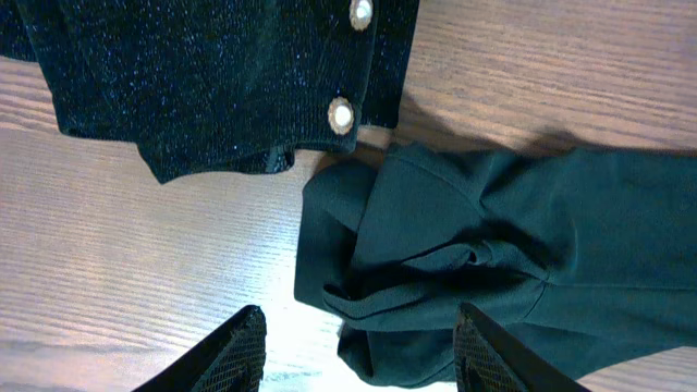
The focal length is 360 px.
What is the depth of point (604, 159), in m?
0.29
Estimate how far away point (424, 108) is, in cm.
29.5
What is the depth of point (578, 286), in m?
0.29
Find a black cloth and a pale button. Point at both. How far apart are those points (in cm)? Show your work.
Black cloth: pixel (204, 80), depth ≈ 25.1 cm
Pale button: pixel (340, 113), depth ≈ 22.8 cm
Gap in the image plane ≈ 10.2 cm
Depth gap = 25.1 − 22.8 = 2.3 cm
Straight-line distance = √(gap in the image plane² + depth gap²) = √(10.2² + 2.3²) = 10.5 cm
